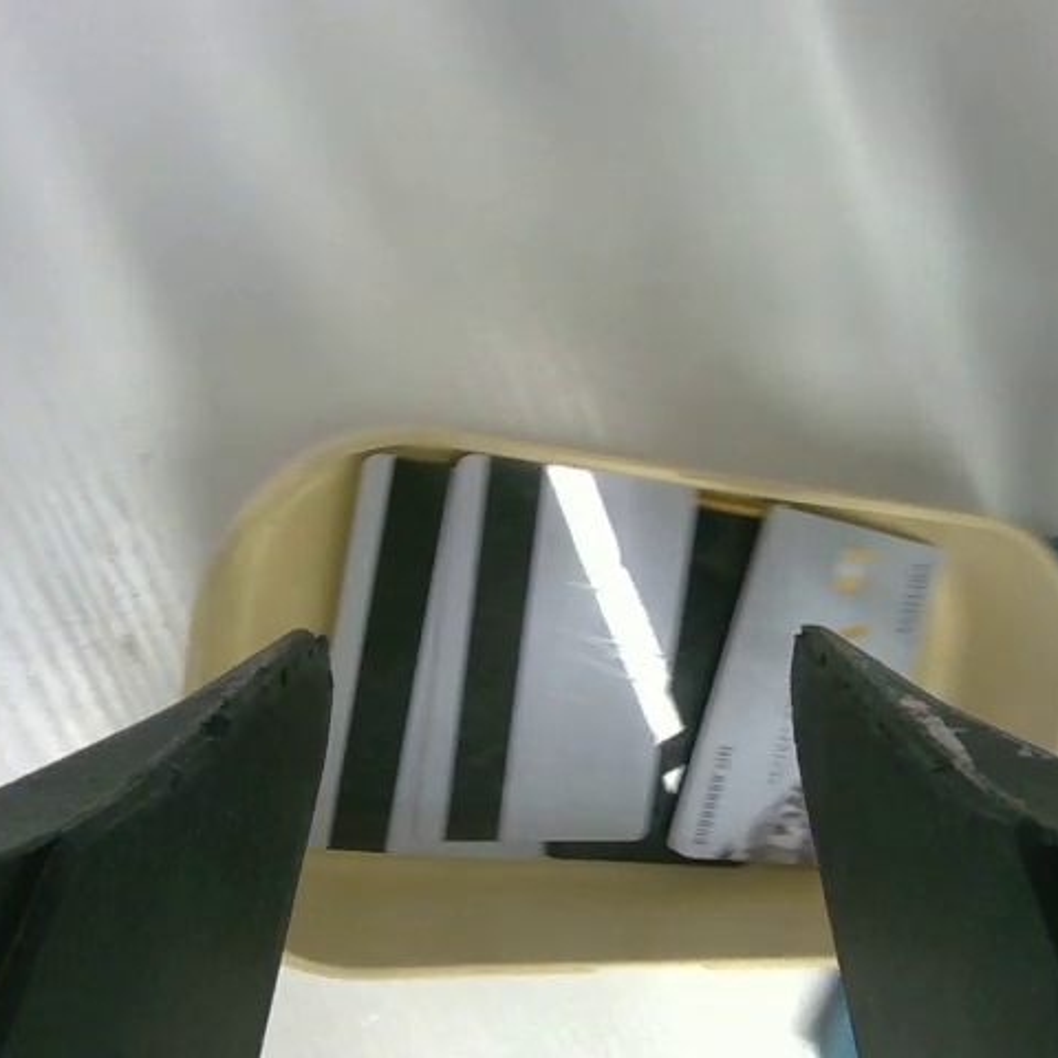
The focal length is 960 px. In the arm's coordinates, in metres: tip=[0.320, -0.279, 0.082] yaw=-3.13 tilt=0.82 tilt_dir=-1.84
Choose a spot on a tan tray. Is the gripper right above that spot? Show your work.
Tan tray: at (408, 915)
Where the gripper would land: (490, 597)
Offset right in the picture ≈ -0.021 m
Offset up in the picture ≈ -0.060 m
Picture right, in the arm's axes = (cos(yaw), sin(yaw)) = (cos(-3.13), sin(-3.13)) = (-1.000, -0.012)
Picture up, in the arm's axes = (-sin(yaw), cos(yaw)) = (0.012, -1.000)
Move = offset right · picture right + offset up · picture up = -0.021 · (-1.000, -0.012) + (-0.060) · (0.012, -1.000) = (0.020, 0.060) m
New position = tip + move = (0.320, -0.279) + (0.020, 0.060) = (0.340, -0.219) m
Distance to move = √(0.020² + 0.060²) = 0.063 m
Lined up (within 0.02 m)? 0.063 ≥ 0.02, so no
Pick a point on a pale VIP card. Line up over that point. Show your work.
Pale VIP card: at (845, 578)
Where the gripper would land: (490, 597)
Offset right in the picture ≈ 0.087 m
Offset up in the picture ≈ -0.001 m
Picture right, in the arm's axes = (cos(yaw), sin(yaw)) = (cos(-3.13), sin(-3.13)) = (-1.000, -0.012)
Picture up, in the arm's axes = (-sin(yaw), cos(yaw)) = (0.012, -1.000)
Move = offset right · picture right + offset up · picture up = 0.087 · (-1.000, -0.012) + (-0.001) · (0.012, -1.000) = (-0.087, 0.000) m
New position = tip + move = (0.320, -0.279) + (-0.087, 0.000) = (0.233, -0.279) m
Distance to move = √((-0.087)² + 0.000²) = 0.087 m
Lined up already (within 0.02 m)? 0.087 ≥ 0.02, so no
